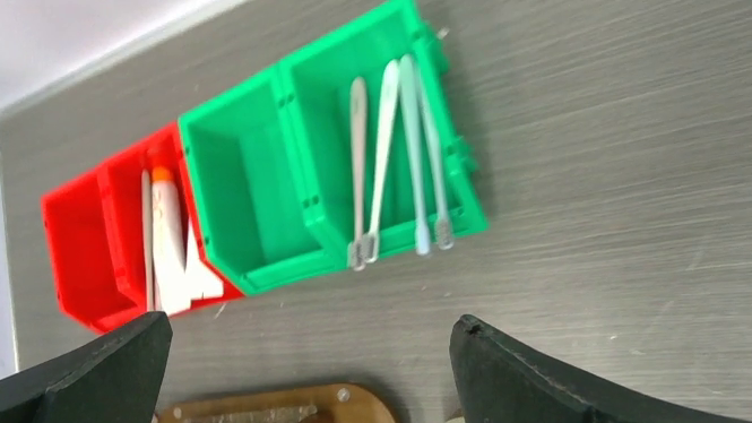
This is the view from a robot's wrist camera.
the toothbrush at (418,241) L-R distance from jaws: Right 0.083 m
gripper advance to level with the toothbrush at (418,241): 0.173 m
